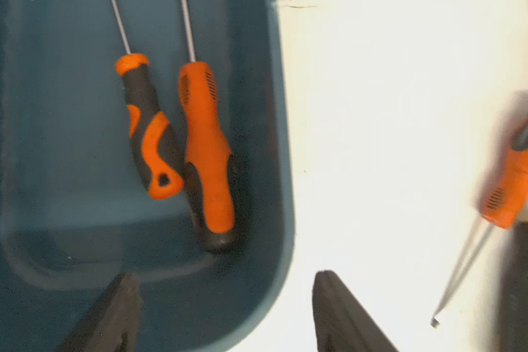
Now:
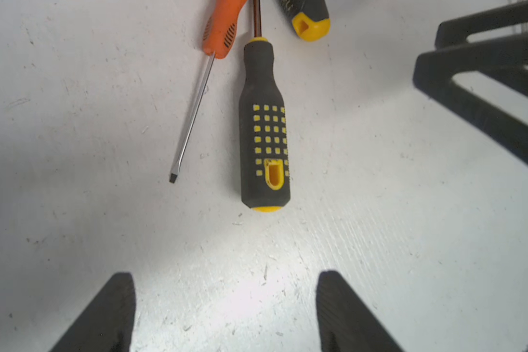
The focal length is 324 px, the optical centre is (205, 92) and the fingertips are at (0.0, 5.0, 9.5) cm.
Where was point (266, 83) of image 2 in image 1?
out of view
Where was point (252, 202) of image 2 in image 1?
out of view
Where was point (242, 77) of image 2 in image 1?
[513, 250]
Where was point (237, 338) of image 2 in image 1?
out of view
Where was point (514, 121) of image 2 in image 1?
out of view
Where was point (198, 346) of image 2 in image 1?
out of view
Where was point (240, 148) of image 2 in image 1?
[500, 320]
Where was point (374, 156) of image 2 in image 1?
out of view
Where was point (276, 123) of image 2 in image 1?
out of view
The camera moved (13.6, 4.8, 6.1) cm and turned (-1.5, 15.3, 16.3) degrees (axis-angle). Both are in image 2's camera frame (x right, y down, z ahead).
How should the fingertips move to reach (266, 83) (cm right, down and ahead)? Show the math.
In image 1: out of view, so can't triangulate
Estimated depth ≈ 19.1 cm
Right of the camera = (x - centre x) · depth / focal length = (266 - 205) · 19.1 / 324 = 3.6 cm
Down from the camera = (y - centre y) · depth / focal length = (83 - 92) · 19.1 / 324 = -0.5 cm
Offset = (right, down, depth) - fingertips = (3.6, -0.5, 19.1) - (0.0, 5.0, 9.5) = (3.6, -5.5, 9.6) cm
Between the fingers? no
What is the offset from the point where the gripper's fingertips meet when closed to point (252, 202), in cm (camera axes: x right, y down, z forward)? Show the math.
In image 1: out of view, so can't triangulate
Estimated depth ≈ 17.5 cm
Right of the camera ≈ 2.5 cm
Down from the camera ≈ 5.5 cm
Offset = (right, down, depth) - fingertips = (2.5, 5.5, 17.5) - (0.0, 5.0, 9.5) = (2.5, 0.5, 8.0) cm
Between the fingers? no
